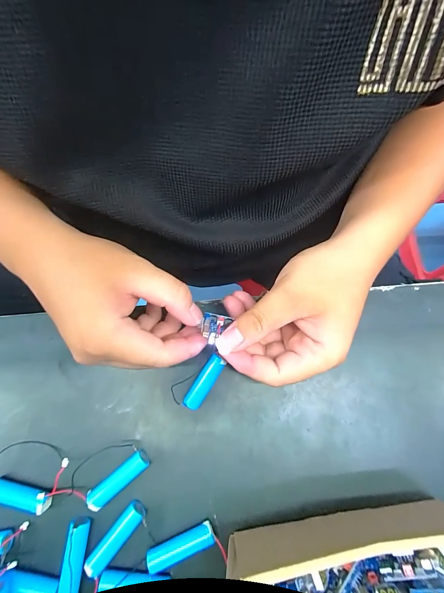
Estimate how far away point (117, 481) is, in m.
0.222
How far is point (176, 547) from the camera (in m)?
0.207
